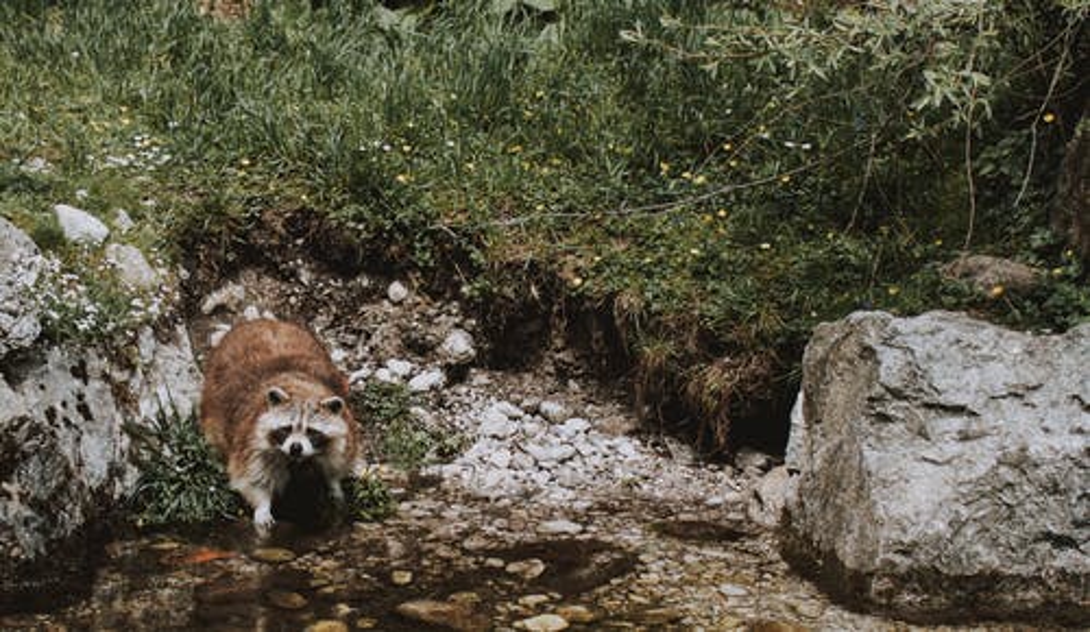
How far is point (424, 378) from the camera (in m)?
6.973
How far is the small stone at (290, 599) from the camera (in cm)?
489.5
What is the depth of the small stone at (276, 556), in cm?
531.6
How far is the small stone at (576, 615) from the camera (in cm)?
484.4
